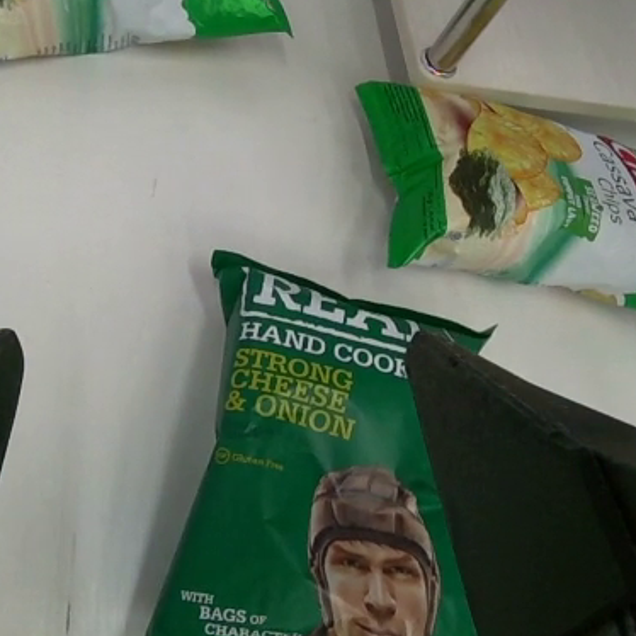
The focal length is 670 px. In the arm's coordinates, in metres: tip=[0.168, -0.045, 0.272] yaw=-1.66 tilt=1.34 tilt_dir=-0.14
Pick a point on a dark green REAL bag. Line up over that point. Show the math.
Dark green REAL bag: at (315, 558)
Spot straight below the gripper: (115, 504)
Gap right in the image ~ 0.095 m
Gap up in the image ~ -0.030 m
Image right, in the arm's axes = (cos(yaw), sin(yaw)) = (cos(-1.66), sin(-1.66)) = (-0.089, -0.996)
Image up, in the arm's axes = (-sin(yaw), cos(yaw)) = (0.996, -0.089)
Move = gap right * image right + gap up * image up = 0.095 * (-0.089, -0.996) + (-0.030) * (0.996, -0.089) = (-0.038, -0.092) m
Target = tip + move = (0.168, -0.045) + (-0.038, -0.092) = (0.130, -0.137) m
Distance to move = sqrt((-0.038)**2 + (-0.092)**2) = 0.100 m
Lined up already (within 0.02 m)? 0.100 >= 0.02, so no
